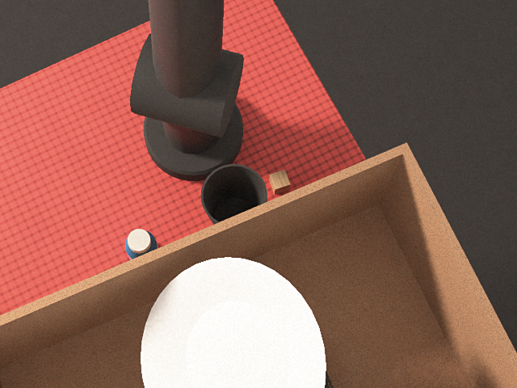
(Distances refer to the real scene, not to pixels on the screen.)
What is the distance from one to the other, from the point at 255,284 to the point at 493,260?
50.75 inches

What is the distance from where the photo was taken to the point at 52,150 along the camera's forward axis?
1403 millimetres

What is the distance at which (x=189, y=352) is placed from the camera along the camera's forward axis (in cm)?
116.0

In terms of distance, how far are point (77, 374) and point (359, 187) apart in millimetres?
457

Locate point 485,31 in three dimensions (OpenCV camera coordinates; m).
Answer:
(0.578, -0.411, 2.451)

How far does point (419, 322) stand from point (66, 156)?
55.7 centimetres

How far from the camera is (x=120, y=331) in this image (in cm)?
132.5

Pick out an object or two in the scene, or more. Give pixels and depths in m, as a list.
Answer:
- cube (279, 182): 1.371 m

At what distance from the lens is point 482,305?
3.690 ft

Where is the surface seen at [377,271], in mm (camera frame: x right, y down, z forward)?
(168, 108, 1357)

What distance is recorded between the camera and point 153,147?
137.0cm

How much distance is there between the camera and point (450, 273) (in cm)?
119.0

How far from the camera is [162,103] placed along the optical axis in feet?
3.927

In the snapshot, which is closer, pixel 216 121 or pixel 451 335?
pixel 216 121

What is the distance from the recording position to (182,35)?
3.490 feet

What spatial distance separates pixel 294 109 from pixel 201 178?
17.6 centimetres

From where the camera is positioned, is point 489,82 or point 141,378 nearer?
point 141,378

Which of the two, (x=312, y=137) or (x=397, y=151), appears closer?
(x=397, y=151)
